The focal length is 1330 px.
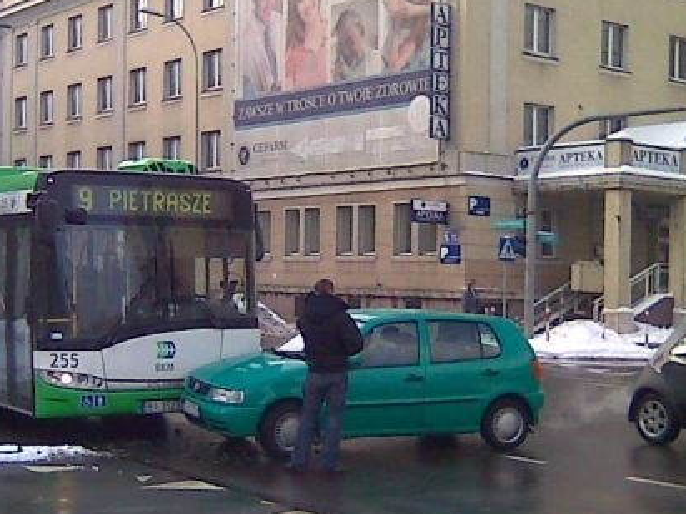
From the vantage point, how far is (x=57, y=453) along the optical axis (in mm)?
12663

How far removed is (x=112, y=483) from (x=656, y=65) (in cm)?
3726

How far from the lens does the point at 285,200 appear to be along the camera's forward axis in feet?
146

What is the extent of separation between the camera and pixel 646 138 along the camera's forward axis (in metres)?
40.9

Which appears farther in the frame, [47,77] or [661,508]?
[47,77]

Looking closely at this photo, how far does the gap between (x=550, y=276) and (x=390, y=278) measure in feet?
15.8

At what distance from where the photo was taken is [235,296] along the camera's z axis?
48.1ft

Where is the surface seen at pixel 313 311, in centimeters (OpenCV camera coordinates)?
(-26, 49, 1201)

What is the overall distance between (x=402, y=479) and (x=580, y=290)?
28.1 meters

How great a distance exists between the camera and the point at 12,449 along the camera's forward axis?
41.1ft

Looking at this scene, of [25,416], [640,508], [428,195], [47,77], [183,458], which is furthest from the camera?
[47,77]

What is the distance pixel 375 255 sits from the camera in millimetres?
41639

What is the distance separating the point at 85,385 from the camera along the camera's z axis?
13563mm

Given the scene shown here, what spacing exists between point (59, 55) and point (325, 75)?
65.3ft

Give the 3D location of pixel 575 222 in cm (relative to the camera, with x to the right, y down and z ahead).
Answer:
(715, -106, 4185)

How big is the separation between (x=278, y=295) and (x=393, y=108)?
8.28 m

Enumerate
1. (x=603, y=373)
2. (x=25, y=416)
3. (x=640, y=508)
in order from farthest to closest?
(x=603, y=373) > (x=25, y=416) > (x=640, y=508)

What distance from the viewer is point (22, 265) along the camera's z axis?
1404 centimetres

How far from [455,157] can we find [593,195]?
5.26 m

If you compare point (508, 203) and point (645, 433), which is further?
point (508, 203)

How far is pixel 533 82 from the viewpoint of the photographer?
41175 millimetres

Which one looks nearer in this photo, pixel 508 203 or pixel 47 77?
pixel 508 203

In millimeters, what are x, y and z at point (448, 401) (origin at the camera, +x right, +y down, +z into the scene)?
(1068, 1466, 13531)
